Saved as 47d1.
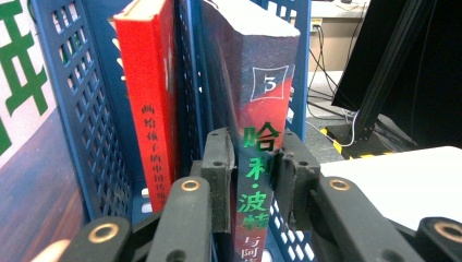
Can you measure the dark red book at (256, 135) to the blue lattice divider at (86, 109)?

6.2 inches

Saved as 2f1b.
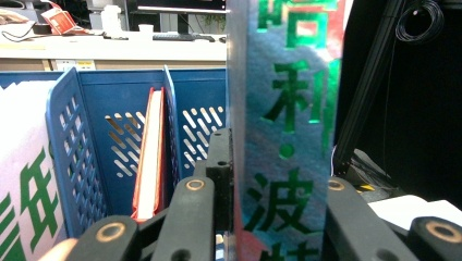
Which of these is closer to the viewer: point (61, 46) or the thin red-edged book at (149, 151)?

The thin red-edged book at (149, 151)

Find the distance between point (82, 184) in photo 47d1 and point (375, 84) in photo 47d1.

58.5 inches

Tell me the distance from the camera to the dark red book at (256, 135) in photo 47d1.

3.3 inches

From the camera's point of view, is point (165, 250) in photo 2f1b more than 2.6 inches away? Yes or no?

No

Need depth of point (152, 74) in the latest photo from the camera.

9.6 inches

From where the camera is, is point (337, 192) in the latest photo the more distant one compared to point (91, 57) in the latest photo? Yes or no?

No

